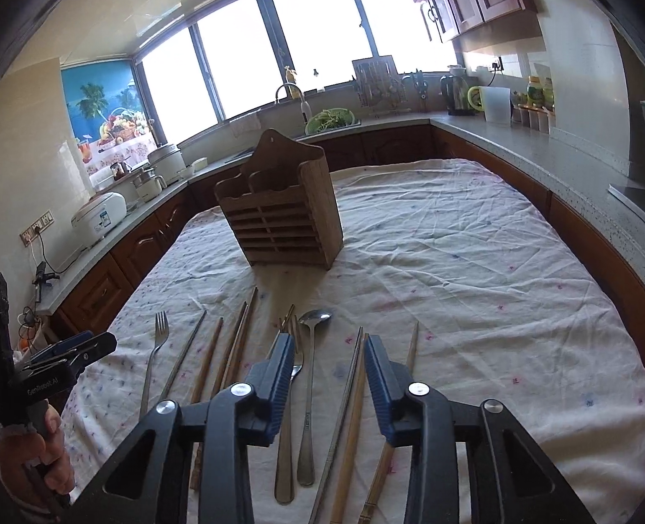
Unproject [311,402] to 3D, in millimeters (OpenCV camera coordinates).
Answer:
(-9, 116, 191)

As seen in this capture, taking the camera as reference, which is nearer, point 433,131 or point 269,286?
point 269,286

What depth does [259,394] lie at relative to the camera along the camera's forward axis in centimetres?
7.4

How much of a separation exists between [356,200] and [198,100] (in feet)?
6.986

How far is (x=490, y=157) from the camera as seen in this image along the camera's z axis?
21.29 inches

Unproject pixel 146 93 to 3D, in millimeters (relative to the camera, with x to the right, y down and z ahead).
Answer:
(-1660, -1616, 1603)

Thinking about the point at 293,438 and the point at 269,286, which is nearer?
the point at 293,438

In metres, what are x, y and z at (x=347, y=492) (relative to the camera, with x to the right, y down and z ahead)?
(0.016, 0.155, 0.121)

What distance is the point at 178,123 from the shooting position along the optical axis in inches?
73.01

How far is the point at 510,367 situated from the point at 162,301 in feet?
1.619

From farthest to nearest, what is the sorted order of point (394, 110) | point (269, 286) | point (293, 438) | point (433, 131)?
point (394, 110), point (433, 131), point (269, 286), point (293, 438)

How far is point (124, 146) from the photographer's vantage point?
4.870 feet

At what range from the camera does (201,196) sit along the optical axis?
146.0 cm

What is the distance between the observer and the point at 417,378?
182 millimetres

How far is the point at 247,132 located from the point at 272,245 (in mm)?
1728

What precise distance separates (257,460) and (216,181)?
1505mm

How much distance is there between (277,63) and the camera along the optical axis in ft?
5.001

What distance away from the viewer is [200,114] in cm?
181.1

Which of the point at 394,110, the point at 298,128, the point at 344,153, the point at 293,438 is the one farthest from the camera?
the point at 298,128

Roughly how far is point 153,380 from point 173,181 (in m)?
1.766

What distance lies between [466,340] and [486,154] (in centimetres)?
61.0

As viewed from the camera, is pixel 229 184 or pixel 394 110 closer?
pixel 229 184

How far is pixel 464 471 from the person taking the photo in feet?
0.350
